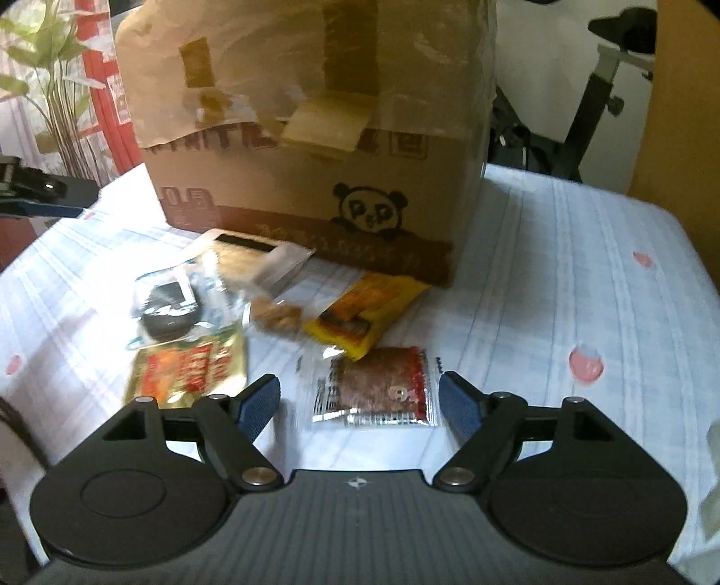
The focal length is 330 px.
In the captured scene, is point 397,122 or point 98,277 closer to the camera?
point 397,122

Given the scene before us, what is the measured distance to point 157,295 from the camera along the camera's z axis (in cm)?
19.8

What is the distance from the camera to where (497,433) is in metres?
0.07

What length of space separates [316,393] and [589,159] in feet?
3.76

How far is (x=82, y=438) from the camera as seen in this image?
5.66 inches

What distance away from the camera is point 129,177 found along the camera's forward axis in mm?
487

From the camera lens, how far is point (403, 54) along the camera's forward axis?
12.3 centimetres

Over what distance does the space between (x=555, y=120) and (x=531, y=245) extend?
104.8 cm

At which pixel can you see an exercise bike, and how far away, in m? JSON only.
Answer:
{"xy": [599, 90], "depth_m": 0.525}

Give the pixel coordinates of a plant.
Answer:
(59, 90)

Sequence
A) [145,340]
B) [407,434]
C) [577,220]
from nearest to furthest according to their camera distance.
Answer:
1. [407,434]
2. [145,340]
3. [577,220]

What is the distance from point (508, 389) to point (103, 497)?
0.17 meters

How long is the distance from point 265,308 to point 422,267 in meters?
0.10

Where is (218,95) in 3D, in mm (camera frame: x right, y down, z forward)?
(-88, -130, 174)

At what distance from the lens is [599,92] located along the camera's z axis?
1.731 feet

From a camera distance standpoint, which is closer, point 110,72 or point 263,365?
point 263,365

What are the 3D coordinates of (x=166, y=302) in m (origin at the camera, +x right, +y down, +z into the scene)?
(-0.124, 0.003, 0.197)

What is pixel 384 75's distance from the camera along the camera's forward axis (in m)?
0.13

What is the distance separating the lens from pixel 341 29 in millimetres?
123
